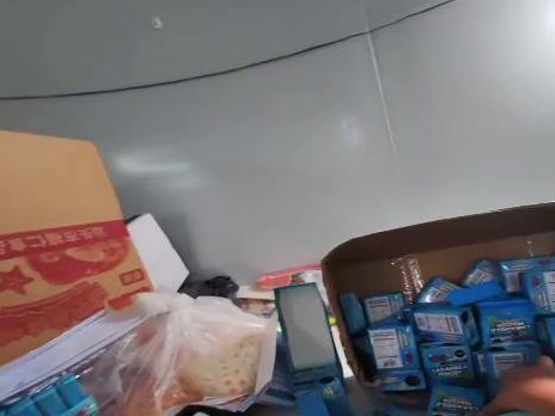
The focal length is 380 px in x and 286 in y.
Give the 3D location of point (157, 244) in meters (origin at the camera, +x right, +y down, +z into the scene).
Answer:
(-0.359, 0.158, 1.218)

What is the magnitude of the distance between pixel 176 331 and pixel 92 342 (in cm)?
14.1

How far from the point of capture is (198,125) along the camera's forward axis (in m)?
1.37

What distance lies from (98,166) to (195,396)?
0.67 m

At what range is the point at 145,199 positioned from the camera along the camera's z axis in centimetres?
148.3

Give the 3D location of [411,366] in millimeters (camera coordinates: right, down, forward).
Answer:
(217, 340, 536)

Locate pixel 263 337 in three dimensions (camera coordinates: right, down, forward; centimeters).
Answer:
(-3.4, 35.8, 74.9)

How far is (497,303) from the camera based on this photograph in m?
0.51

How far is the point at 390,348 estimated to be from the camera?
56.2 cm

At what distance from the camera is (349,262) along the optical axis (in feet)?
2.06

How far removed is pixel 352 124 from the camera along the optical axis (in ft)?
4.14

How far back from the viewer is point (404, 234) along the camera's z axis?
0.60 meters

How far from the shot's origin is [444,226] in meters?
0.60

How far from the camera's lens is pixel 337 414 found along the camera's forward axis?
48.6cm

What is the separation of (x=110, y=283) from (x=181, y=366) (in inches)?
11.69
